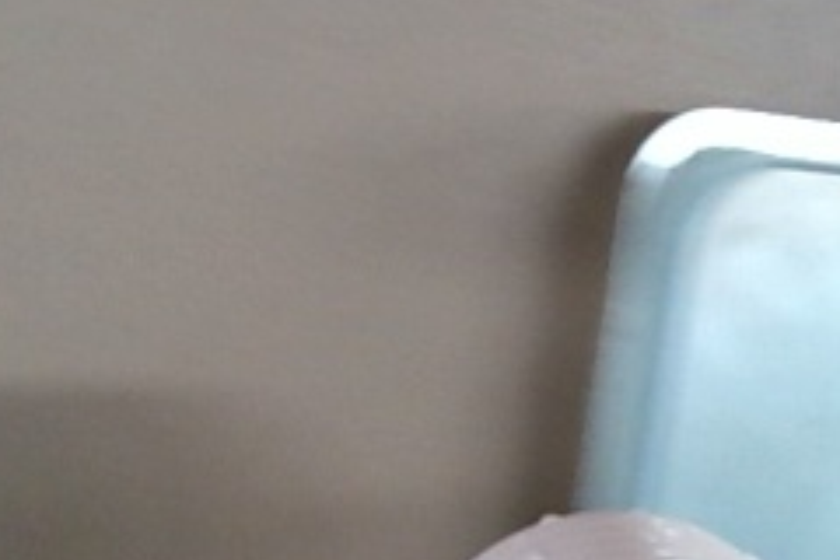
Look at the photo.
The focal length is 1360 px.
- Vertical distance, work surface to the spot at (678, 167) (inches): 1
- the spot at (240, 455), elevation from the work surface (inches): 0
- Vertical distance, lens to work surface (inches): 12
